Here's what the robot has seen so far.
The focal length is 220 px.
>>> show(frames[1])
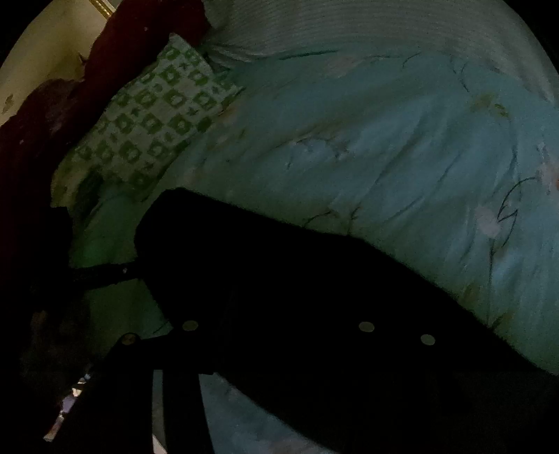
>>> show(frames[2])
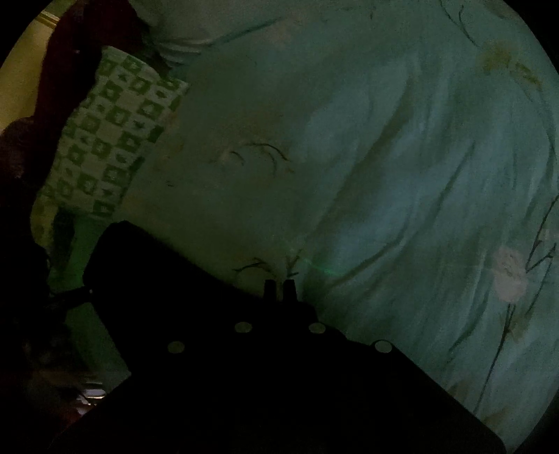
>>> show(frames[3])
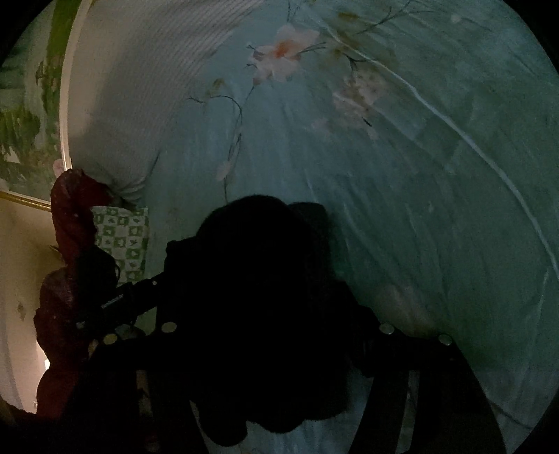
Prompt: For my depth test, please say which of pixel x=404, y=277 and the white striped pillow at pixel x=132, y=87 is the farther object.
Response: white striped pillow at pixel x=132, y=87

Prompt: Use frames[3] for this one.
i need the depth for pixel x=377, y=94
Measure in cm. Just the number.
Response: 10.3

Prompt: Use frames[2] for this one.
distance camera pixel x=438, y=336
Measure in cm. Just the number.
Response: 7.8

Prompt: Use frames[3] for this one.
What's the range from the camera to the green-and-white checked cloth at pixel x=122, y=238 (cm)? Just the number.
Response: 51.2

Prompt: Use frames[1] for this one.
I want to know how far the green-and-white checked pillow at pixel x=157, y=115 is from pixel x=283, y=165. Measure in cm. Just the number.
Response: 27.0

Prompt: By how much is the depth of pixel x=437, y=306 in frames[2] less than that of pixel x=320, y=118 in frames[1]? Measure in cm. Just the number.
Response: 16.8

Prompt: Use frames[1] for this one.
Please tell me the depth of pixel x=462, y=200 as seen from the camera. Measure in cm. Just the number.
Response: 14.9

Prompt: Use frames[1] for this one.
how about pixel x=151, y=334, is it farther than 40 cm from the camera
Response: No.

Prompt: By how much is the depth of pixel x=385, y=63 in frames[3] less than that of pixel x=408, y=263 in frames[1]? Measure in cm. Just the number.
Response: 6.6

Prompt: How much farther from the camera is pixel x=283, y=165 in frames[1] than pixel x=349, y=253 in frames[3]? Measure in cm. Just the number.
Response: 14.4

